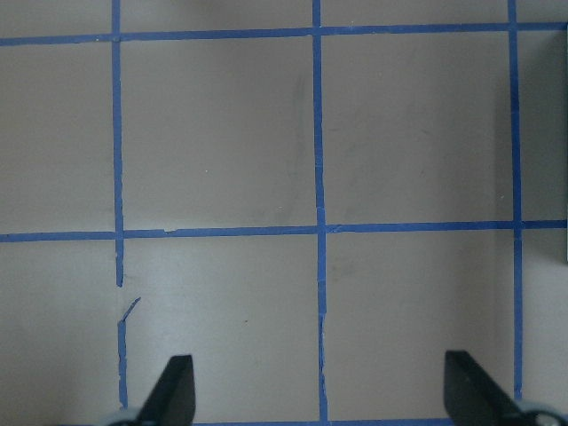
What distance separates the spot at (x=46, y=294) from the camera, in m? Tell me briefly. Roughly 0.503 meters.
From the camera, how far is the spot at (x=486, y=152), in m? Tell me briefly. Roughly 0.498 meters.
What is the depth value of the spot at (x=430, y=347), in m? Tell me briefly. Looks like 0.503 meters.
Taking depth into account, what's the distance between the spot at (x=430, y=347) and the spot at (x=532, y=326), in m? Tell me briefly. I get 0.128 meters.
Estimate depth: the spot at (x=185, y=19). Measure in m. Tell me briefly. Approximately 0.496 meters.
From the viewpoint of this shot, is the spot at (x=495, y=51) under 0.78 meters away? yep
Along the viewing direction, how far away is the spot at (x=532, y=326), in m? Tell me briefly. 0.502 meters.
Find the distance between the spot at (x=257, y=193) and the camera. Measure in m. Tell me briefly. Close to 0.500 meters.
